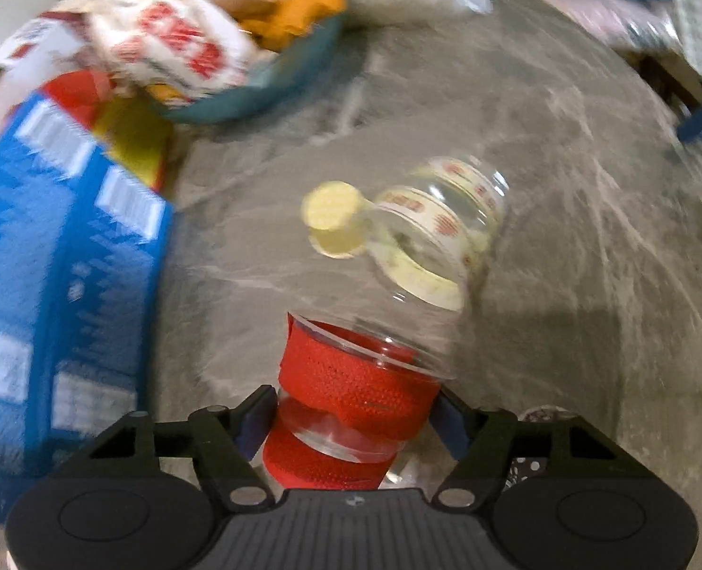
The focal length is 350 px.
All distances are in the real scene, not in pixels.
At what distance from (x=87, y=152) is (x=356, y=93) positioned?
0.248 m

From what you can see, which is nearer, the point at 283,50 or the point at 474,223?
the point at 474,223

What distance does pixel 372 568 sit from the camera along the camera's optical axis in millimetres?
39

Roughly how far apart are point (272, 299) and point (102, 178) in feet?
0.634

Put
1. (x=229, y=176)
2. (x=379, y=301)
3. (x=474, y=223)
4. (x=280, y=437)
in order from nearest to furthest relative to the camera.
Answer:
(x=280, y=437) → (x=474, y=223) → (x=379, y=301) → (x=229, y=176)

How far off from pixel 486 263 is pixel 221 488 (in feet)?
0.594

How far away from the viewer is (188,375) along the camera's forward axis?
0.778 ft

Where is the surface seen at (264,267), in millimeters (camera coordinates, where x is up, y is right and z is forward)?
(13, -62, 250)

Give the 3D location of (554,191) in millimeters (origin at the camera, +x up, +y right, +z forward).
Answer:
(63, 132, 198)

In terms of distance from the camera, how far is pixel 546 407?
0.154 m

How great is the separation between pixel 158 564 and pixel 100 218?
285 millimetres

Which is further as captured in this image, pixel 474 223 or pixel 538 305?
pixel 538 305

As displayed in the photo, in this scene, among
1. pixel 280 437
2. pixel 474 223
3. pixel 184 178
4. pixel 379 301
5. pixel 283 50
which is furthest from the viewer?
pixel 184 178

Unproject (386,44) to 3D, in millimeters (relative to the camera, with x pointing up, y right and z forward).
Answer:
(265, 38, 319)

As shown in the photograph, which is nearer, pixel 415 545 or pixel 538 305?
pixel 415 545

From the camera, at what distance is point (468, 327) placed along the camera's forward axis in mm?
185

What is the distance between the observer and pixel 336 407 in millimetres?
114

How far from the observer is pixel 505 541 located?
1.65 inches

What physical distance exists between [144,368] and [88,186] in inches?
6.36

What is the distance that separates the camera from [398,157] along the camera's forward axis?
0.814ft

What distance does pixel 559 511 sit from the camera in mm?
46

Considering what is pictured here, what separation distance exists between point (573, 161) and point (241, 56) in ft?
0.891

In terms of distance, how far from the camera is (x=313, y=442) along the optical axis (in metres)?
0.115
